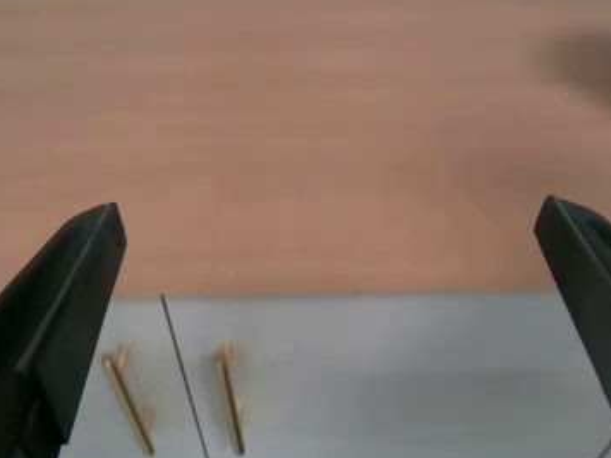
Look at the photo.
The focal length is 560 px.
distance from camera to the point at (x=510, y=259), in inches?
13.8 in
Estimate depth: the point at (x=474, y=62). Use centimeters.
57.1 cm
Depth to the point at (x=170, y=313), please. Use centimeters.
35.9 cm
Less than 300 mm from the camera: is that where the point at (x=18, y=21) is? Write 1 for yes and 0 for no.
0
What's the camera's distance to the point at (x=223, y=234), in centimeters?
36.5 cm
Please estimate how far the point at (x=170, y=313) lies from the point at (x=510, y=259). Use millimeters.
221 mm
